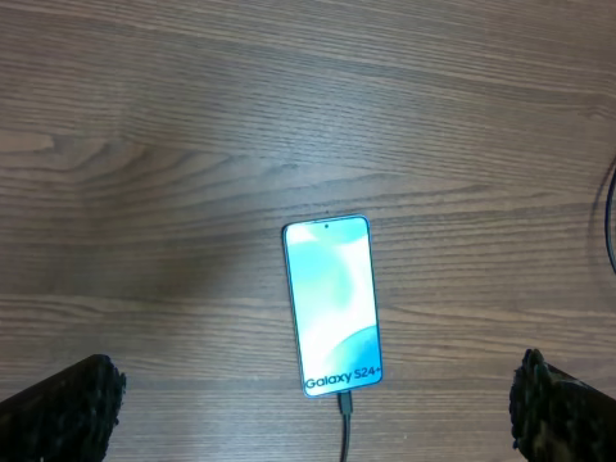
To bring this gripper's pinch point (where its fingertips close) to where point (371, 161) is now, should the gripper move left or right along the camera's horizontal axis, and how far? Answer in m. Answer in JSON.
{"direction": "right", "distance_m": 0.054}

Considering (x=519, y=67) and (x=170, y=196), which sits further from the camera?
(x=519, y=67)

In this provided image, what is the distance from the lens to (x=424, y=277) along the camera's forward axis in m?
0.390

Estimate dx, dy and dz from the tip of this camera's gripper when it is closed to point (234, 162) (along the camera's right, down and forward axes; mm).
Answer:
(-63, -91, 251)

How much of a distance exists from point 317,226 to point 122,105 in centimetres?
18.1

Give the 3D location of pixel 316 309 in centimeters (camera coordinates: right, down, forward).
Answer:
(0.7, 6.9, 36.6)

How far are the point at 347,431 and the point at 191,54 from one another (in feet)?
1.179

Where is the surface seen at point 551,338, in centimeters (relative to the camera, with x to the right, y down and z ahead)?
(25.5, 11.2, 42.6)

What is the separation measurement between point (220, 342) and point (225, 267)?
0.066 meters

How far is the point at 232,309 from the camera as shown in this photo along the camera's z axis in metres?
0.362

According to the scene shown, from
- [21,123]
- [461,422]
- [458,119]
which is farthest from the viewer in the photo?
[461,422]

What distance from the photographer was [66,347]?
0.342 metres

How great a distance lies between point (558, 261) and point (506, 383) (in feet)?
0.449

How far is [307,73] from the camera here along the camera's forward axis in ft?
1.144

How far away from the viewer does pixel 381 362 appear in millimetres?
384

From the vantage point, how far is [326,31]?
1.141 ft

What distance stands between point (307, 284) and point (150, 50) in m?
0.225

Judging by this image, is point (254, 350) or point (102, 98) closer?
point (102, 98)

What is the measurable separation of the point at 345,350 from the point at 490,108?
26.2 cm

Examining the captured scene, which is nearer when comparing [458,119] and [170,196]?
[170,196]

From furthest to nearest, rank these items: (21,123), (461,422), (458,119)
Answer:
1. (461,422)
2. (458,119)
3. (21,123)

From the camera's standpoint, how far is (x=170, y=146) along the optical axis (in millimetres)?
337

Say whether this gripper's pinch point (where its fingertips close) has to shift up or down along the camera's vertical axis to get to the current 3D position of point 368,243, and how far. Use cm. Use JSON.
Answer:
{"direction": "up", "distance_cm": 2.3}

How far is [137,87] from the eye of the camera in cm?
32.7

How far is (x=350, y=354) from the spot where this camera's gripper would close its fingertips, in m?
0.295

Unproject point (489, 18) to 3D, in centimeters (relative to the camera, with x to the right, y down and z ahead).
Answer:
(16.6, -19.4, 37.4)

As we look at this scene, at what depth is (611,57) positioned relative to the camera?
401 millimetres
